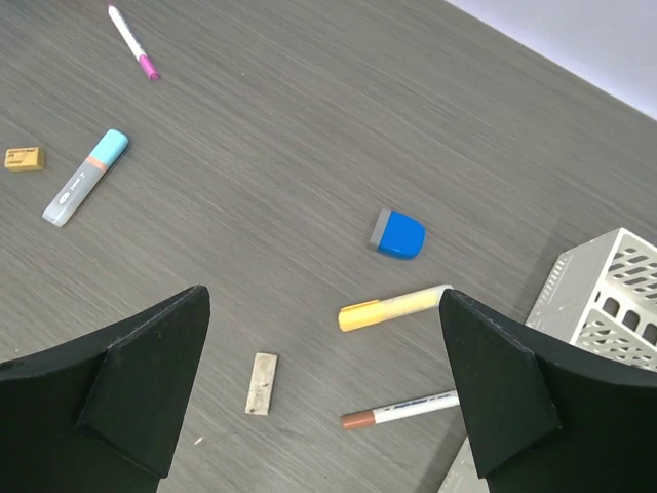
Depth to the spot at pixel 434,301, please. Report lengths in inches. Roughly is fine.

16

i need the depth for the yellow marker
Report lengths in inches. Roughly is fine.

15

Along the viewing direction, how far away is the spot at pixel 595,28 in inches? Roughly is fine.

19

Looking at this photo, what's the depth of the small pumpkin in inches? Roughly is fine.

not in view

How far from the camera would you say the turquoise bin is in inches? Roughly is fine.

not found

